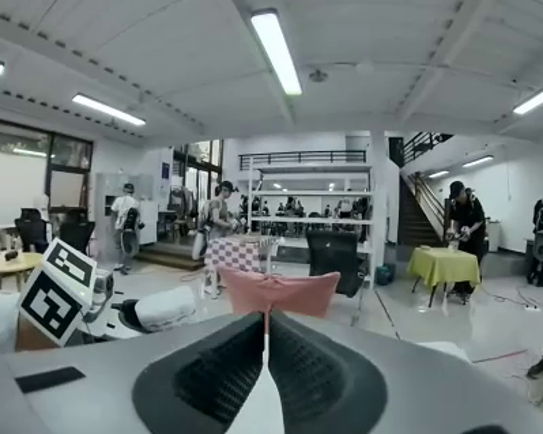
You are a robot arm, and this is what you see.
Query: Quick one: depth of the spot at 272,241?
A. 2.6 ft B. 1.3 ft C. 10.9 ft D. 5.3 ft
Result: C.
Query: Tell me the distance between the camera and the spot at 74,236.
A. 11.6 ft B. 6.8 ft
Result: B.
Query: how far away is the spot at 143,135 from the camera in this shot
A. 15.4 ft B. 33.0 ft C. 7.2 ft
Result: A.
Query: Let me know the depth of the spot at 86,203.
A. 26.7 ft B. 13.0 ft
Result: B.
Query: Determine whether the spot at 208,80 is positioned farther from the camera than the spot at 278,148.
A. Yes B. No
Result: B.
